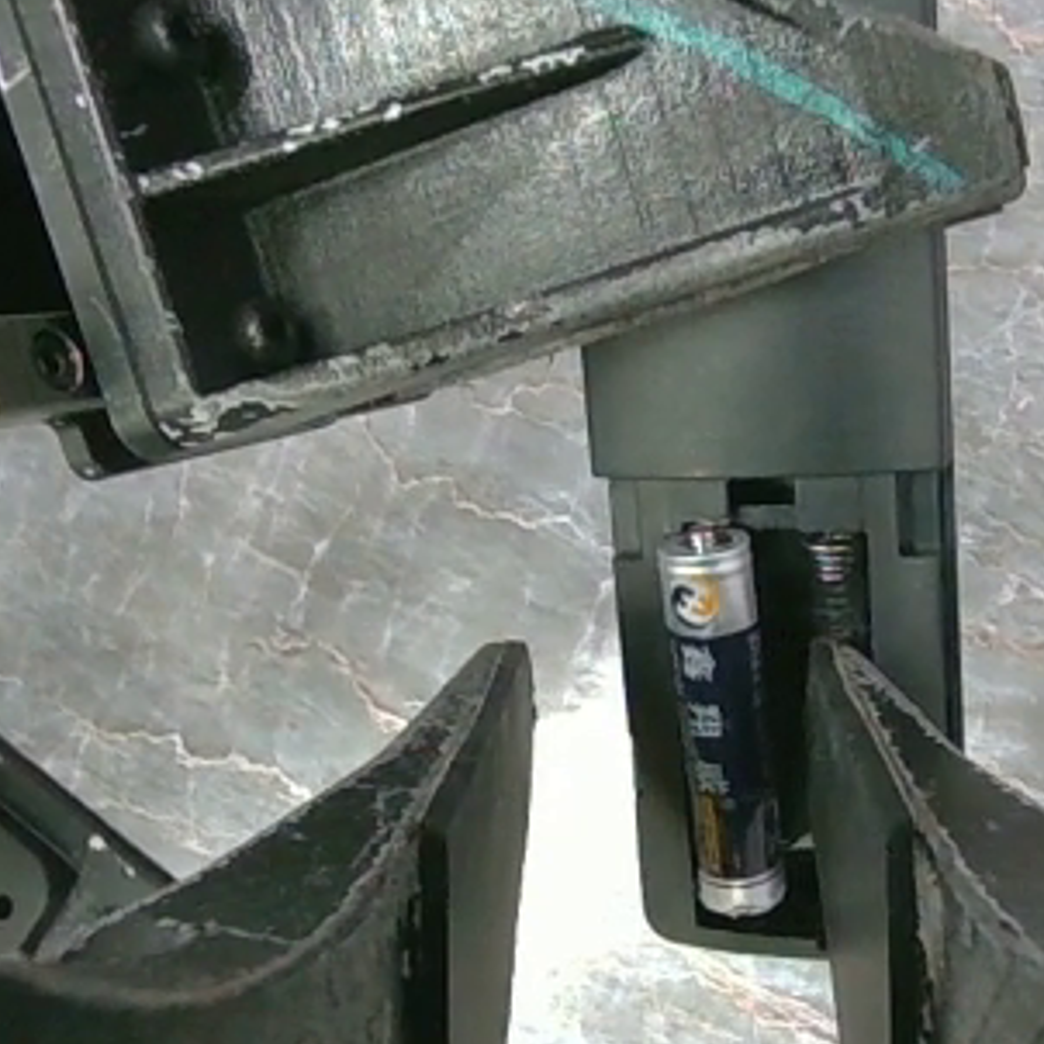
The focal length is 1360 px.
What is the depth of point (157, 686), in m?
0.348
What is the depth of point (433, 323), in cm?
13.5
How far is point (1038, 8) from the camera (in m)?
0.334
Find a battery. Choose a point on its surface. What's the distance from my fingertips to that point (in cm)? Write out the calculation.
Where the fingertips would meet: at (664, 679), depth ≈ 14.9 cm
Battery: at (710, 606), depth ≈ 13.9 cm
Ahead = object depth - fingertip depth = 13.9 - 14.9 = -1.0 cm
Right of the fingertips ≈ 0.5 cm
Down from the fingertips ≈ -0.9 cm
Straight-line distance = sqrt(ahead^2 + right^2 + down^2) = sqrt((-1.0)^2 + 0.5^2 + (-0.9)^2) = 1.4 cm
